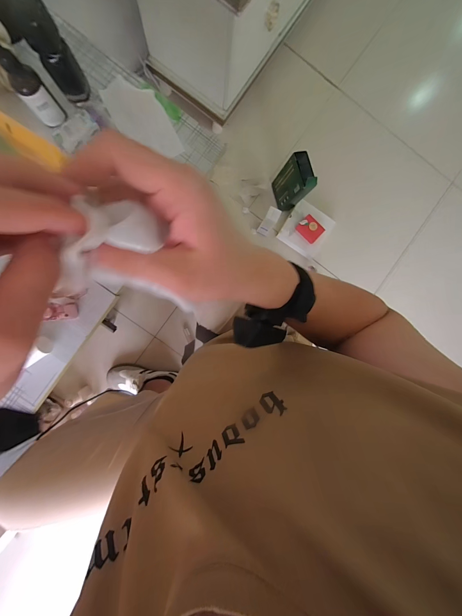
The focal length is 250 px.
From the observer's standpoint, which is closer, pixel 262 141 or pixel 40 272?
pixel 40 272

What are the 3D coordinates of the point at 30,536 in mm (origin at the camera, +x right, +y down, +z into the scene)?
(-720, 818, 888)

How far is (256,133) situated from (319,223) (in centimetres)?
41.9

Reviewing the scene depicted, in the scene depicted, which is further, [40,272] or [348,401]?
[348,401]

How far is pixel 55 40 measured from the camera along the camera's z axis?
0.298m

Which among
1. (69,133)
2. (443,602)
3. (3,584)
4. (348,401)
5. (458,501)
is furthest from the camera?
(3,584)

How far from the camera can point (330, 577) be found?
0.132 m

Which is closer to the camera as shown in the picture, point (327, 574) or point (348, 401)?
point (327, 574)

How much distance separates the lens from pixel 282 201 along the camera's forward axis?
919mm

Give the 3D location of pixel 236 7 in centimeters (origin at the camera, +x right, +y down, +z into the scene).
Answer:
(1.2, -61.6, 50.8)

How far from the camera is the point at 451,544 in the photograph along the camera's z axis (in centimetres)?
12.9

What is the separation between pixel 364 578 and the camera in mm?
130

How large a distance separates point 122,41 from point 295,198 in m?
0.719

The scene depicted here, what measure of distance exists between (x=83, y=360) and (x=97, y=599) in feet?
2.650

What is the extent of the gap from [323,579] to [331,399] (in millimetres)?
118

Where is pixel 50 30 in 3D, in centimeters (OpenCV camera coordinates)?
(-21.0, -32.3, 28.9)

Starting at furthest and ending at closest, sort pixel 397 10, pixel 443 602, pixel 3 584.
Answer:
pixel 397 10 → pixel 3 584 → pixel 443 602

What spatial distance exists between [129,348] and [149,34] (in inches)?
39.27

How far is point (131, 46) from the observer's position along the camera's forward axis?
30.57 inches

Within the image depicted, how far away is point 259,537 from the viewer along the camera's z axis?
15.2 centimetres

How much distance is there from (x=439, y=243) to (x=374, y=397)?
1.507 m

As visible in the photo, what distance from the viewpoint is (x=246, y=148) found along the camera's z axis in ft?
3.204

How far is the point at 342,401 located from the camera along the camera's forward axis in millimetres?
217
